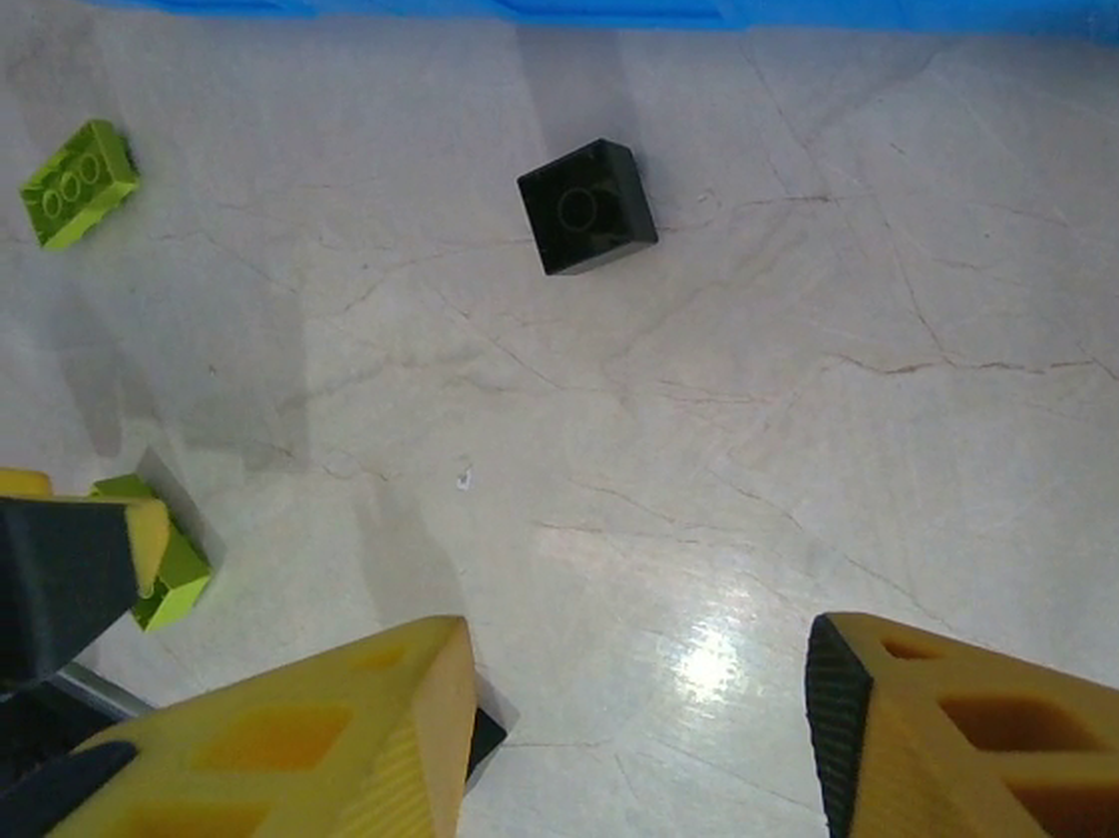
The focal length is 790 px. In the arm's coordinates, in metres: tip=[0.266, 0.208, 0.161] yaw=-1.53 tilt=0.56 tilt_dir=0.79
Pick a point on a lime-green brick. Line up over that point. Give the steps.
Lime-green brick: pixel (86, 180)
Where the gripper would land: (840, 451)
Gap right in the image ≈ -0.321 m
Gap up in the image ≈ 0.103 m
Image right, in the arm's axes = (cos(yaw), sin(yaw)) = (cos(-1.53), sin(-1.53)) = (0.041, -0.999)
Image up, in the arm's axes = (-sin(yaw), cos(yaw)) = (0.999, 0.041)
Move = gap right × image right + gap up × image up = -0.321 × (0.041, -0.999) + 0.103 × (0.999, 0.041) = (0.090, 0.325) m
New position = tip + move = (0.266, 0.208) + (0.090, 0.325) = (0.356, 0.533) m
Length of the move = √(0.090² + 0.325²) = 0.337 m
Already lined up (within 0.02 m)? 0.337 ≥ 0.02, so no
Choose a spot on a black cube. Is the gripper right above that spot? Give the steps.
Black cube: pixel (587, 200)
Where the gripper would land: (840, 451)
Gap right in the image ≈ -0.069 m
Gap up in the image ≈ 0.075 m
Image right, in the arm's axes = (cos(yaw), sin(yaw)) = (cos(-1.53), sin(-1.53)) = (0.041, -0.999)
Image up, in the arm's axes = (-sin(yaw), cos(yaw)) = (0.999, 0.041)
Move = gap right × image right + gap up × image up = -0.069 × (0.041, -0.999) + 0.075 × (0.999, 0.041) = (0.072, 0.072) m
New position = tip + move = (0.266, 0.208) + (0.072, 0.072) = (0.338, 0.280) m
Length of the move = √(0.072² + 0.072²) = 0.102 m
Lined up (within 0.02 m)? 0.102 ≥ 0.02, so no
